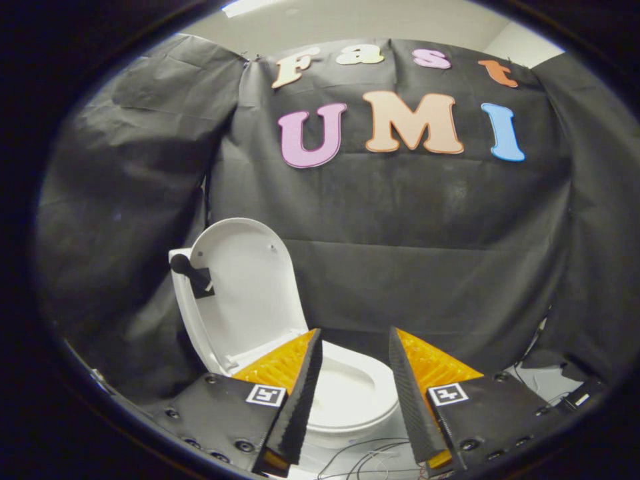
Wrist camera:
(1) distance from camera to pixel (245, 206)?
A. 126 centimetres B. 89 centimetres
Solution: B
(2) Pixel (508, 255) is less than 100 centimetres from camera, true?
A. No B. Yes
Solution: B
(3) How far do you reckon pixel (292, 163) is from pixel (508, 255)?
A. 38 centimetres B. 88 centimetres C. 25 centimetres D. 58 centimetres
Solution: B
